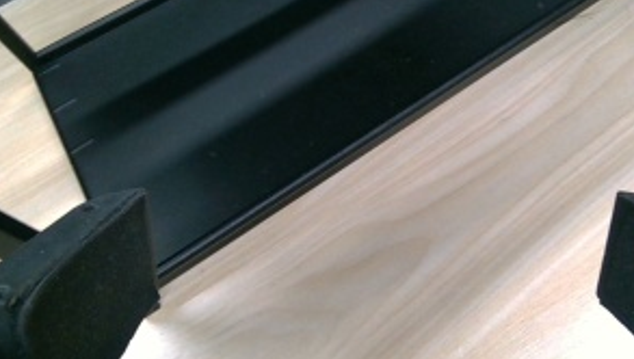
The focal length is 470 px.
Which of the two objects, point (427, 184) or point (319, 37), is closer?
point (427, 184)

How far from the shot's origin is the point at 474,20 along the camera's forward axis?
322 mm

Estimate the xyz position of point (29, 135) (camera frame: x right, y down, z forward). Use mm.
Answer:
(-209, -32, 347)

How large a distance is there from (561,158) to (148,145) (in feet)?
0.842

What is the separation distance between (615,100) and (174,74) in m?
0.292

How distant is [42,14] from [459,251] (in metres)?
0.399

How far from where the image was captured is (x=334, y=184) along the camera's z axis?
0.921ft

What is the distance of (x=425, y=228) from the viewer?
258 millimetres

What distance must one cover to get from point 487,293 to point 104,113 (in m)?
0.275

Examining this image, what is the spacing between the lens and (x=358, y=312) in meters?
0.242

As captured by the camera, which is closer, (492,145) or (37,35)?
(492,145)

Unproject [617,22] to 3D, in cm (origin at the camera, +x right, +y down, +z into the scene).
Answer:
(20.2, -10.6, 30.8)

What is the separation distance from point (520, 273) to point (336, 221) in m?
0.102

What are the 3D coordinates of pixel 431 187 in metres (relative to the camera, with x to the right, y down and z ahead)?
(0.066, 0.004, 0.270)

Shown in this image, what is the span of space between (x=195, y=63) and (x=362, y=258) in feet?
0.625

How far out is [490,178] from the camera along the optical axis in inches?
10.50

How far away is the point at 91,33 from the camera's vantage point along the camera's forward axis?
37.4 centimetres

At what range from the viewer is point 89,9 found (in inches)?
16.02

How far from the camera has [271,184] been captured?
0.931 feet

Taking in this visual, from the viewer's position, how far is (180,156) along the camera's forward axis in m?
0.304

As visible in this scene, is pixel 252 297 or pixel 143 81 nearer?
pixel 252 297
